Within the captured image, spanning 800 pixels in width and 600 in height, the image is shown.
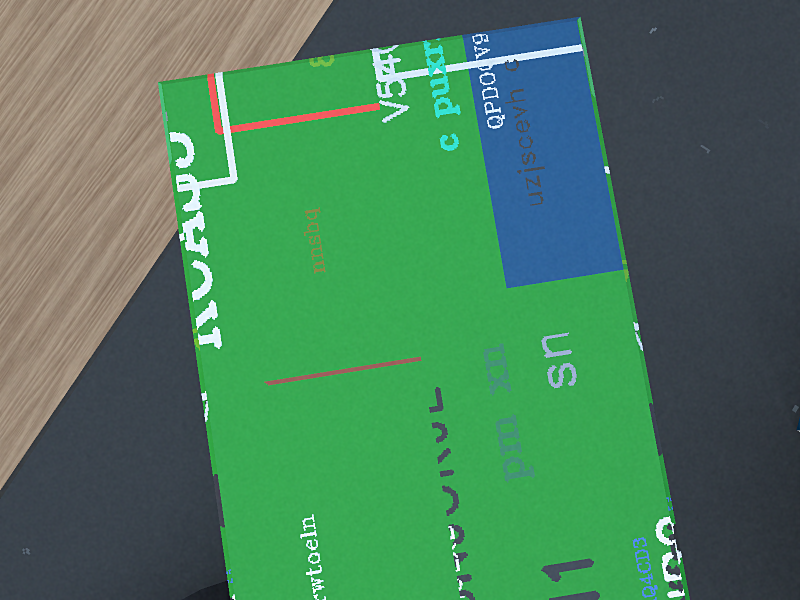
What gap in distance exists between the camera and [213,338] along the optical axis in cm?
15.5

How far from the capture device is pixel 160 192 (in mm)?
1166

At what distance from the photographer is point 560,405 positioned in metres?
0.15

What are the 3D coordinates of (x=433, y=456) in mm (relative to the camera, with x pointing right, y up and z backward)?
(5, -22, -153)

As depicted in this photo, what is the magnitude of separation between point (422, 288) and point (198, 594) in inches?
6.65

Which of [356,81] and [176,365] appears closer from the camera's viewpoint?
[356,81]

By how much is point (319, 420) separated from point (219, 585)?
163mm

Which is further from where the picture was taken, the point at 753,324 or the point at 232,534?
the point at 753,324

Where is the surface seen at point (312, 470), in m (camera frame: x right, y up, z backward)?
(-0.012, -0.024, -0.152)

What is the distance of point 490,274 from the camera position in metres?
0.16

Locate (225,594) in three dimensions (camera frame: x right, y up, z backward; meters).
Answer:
(-0.044, -0.075, -0.277)

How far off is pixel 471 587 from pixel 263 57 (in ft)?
3.57

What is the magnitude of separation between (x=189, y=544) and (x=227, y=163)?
17.8cm

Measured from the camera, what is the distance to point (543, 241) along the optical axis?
0.16m

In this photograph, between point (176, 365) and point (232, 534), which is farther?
point (176, 365)

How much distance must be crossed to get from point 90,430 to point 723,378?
181 millimetres

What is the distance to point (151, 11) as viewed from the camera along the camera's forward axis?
118.9cm

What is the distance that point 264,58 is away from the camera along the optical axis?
3.882 ft

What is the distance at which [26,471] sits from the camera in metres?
0.31

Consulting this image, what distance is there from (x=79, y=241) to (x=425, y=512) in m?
1.07

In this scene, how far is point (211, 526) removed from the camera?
308mm
